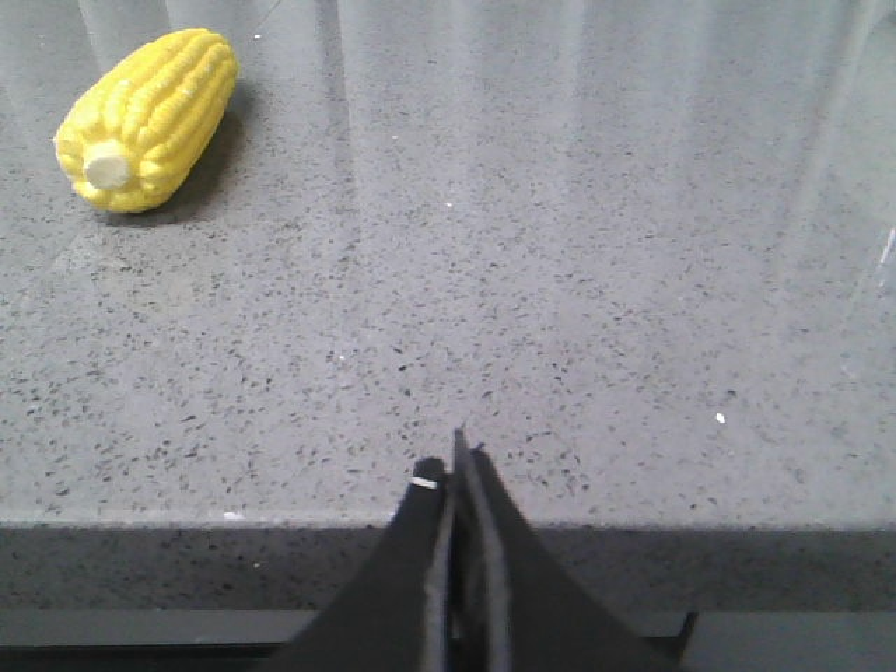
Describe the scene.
A yellow toy-like ear of corn lies on a grey speckled surface, toward the upper left. A dark gripper reaches in from the bottom, over the front edge of the surface. The rest of the surface is mostly empty, with some soft reflections.
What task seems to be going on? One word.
Grasping
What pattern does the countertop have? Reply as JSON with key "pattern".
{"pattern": "speckled"}
what's the side-to-side gap from the fingers to the corn at (147, 119)
Use inches.
left by 4.7 inches
